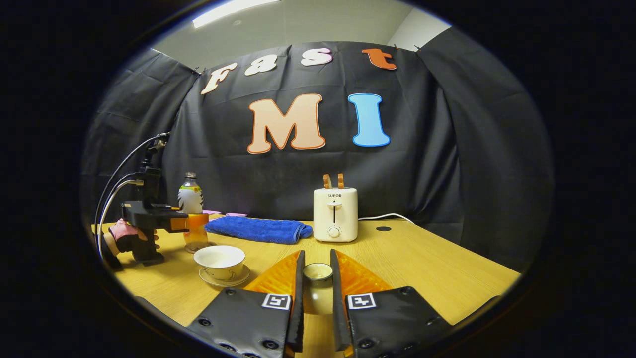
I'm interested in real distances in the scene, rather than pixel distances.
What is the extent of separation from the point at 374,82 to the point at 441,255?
0.928 meters

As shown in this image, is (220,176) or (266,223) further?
(220,176)

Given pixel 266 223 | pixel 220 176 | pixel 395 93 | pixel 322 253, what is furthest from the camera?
pixel 220 176

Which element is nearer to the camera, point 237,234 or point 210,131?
point 237,234

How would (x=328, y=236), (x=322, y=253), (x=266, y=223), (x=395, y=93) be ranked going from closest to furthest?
1. (x=322, y=253)
2. (x=328, y=236)
3. (x=266, y=223)
4. (x=395, y=93)

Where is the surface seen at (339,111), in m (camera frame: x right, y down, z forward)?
(0.106, -0.399, 0.704)

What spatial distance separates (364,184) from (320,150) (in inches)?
10.64

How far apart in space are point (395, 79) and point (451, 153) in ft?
1.850

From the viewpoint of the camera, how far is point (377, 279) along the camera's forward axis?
0.084 metres

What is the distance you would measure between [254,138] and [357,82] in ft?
2.181

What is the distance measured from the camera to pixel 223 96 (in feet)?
2.684

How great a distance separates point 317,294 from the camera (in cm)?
8.7

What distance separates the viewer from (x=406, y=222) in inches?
22.94

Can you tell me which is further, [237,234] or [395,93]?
[395,93]

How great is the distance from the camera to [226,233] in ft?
1.509

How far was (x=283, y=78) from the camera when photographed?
2.458 ft

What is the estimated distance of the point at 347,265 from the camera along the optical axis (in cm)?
10.9

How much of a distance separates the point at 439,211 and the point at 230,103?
1.410 meters

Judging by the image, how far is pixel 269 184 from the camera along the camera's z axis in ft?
2.561

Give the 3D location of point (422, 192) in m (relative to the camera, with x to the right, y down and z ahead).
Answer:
(0.496, 0.053, 0.629)

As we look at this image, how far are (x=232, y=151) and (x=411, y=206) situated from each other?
1008 mm

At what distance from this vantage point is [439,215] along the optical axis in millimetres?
593

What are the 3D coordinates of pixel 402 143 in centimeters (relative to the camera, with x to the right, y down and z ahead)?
(40.2, -21.2, 65.4)
